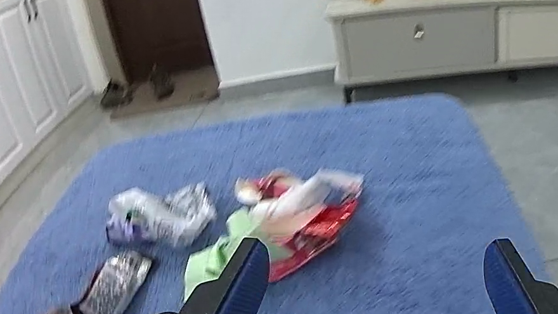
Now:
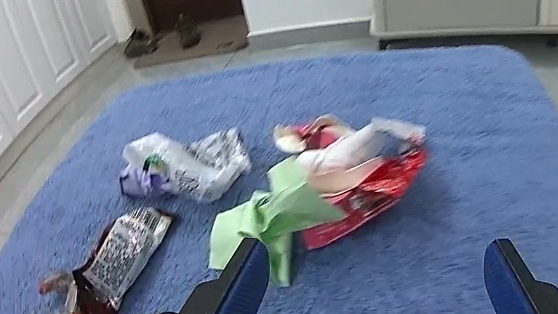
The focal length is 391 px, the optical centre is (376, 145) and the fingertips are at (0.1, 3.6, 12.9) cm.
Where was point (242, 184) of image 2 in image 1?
[210, 231]
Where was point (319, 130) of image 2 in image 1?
[272, 183]
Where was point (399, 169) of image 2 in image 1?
[337, 214]
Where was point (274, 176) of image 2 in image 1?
[231, 224]
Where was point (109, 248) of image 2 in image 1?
[100, 286]
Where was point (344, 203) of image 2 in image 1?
[291, 244]
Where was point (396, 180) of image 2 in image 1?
[334, 224]
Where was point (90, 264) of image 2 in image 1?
[85, 299]
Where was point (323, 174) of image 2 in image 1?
[274, 221]
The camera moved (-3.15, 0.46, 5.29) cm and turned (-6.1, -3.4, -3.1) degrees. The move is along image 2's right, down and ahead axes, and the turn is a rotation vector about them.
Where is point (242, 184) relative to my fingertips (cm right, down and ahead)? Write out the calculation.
Match in image 1: (210, 231)
Lens distortion: too large to triangulate
Depth ≈ 31.8 cm
Right of the camera ≈ -11.4 cm
Down from the camera ≈ 3.3 cm
From the fingertips = (right, down, depth) − fingertips = (-11.4, 3.3, 31.8) − (0.1, 3.6, 12.9) = (-11.5, -0.3, 18.9) cm
Between the fingers? no
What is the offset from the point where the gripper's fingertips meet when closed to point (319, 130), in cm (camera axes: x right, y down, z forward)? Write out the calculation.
Match in image 1: (272, 183)
Lens distortion: too large to triangulate
Depth ≈ 31.8 cm
Right of the camera = (x − centre x) × depth / focal length = (319 − 376) × 31.8 / 391 = -4.6 cm
Down from the camera = (y − centre y) × depth / focal length = (130 − 145) × 31.8 / 391 = -1.2 cm
From the fingertips = (right, down, depth) − fingertips = (-4.6, -1.2, 31.8) − (0.1, 3.6, 12.9) = (-4.7, -4.8, 18.9) cm
Between the fingers? no
